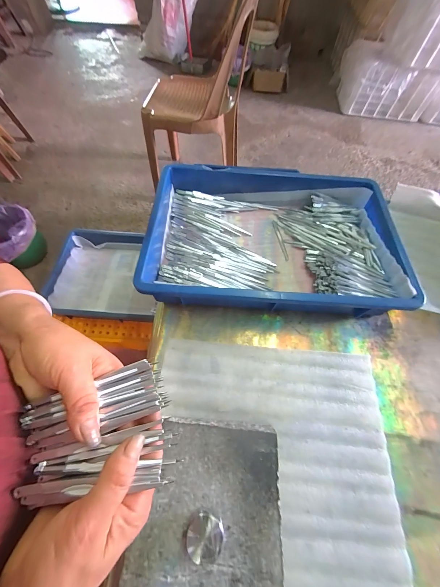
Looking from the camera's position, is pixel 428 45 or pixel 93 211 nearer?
pixel 93 211

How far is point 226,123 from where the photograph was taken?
3.321ft

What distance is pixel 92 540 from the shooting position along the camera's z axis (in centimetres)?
14.4

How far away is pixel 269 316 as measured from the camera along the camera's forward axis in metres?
0.397

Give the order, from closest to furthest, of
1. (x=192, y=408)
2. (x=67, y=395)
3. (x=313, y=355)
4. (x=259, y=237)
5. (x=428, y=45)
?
(x=67, y=395) → (x=192, y=408) → (x=313, y=355) → (x=259, y=237) → (x=428, y=45)

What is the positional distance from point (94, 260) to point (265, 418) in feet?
2.377

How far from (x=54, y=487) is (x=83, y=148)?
1911mm

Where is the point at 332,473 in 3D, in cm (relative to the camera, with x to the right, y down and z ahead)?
(14.4, 23.1, 29.4)

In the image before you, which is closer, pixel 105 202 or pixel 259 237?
pixel 259 237

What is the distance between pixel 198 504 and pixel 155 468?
0.317 ft

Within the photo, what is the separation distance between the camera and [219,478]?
0.802 ft

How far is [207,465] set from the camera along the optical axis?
250 millimetres

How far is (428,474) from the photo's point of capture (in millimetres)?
303

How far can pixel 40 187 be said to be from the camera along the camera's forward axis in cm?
133.4

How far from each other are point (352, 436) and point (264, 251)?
0.325 meters

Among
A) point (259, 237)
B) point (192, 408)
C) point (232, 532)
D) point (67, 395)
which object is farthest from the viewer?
point (259, 237)

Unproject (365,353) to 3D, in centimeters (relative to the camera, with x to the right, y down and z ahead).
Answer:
(23.7, 9.8, 37.4)

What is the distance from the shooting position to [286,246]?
1.532 ft

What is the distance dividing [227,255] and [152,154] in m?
0.910

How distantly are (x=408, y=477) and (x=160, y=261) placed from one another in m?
0.479

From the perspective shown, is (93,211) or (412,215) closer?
(412,215)

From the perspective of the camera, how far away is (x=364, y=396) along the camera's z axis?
0.340m

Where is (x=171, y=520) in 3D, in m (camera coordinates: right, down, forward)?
(-0.048, 0.227, 0.229)
